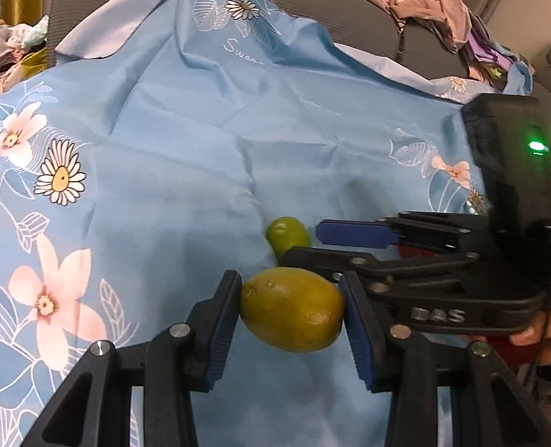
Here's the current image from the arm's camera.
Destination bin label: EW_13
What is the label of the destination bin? The destination bin's label is EW_13.
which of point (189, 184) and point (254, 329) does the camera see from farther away point (189, 184)
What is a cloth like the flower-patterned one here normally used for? Covering a surface
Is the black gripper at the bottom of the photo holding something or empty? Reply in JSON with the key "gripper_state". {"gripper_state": "holding something"}
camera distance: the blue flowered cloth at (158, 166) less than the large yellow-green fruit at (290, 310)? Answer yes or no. no
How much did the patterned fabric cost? Can't tell from the photo
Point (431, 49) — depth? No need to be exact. ~52 cm
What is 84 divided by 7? 12
